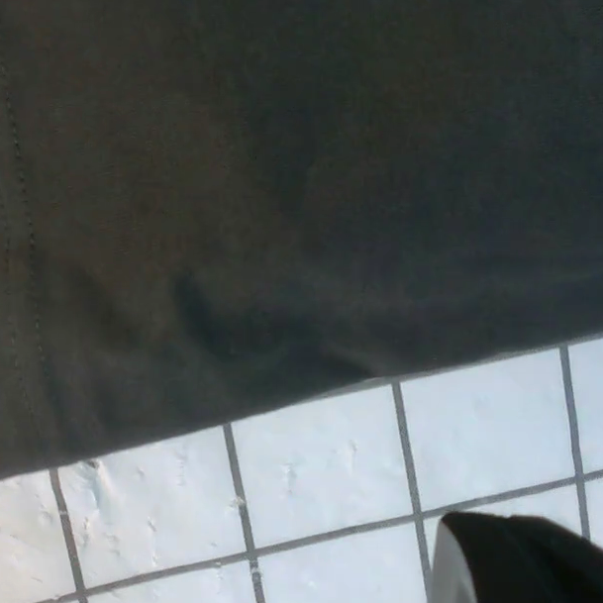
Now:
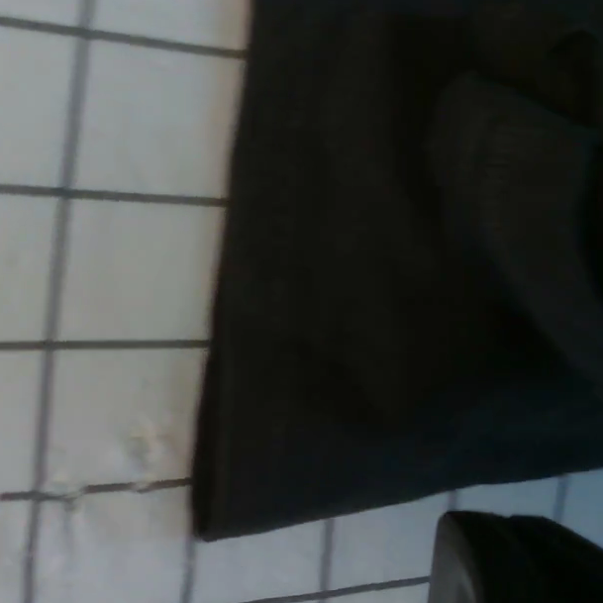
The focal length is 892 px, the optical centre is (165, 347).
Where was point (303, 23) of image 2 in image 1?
out of view
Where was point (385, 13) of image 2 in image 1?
out of view
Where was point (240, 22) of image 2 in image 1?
out of view
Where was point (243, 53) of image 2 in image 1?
out of view
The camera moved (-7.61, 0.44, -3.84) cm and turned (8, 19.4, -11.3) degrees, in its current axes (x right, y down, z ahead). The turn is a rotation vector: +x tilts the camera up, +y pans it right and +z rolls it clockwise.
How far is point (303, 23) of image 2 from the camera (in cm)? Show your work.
Match in image 1: out of view, so can't triangulate
Depth by eye ~ 24.6 cm
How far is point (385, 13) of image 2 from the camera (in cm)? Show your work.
Match in image 1: out of view, so can't triangulate
Depth by eye ~ 25.3 cm
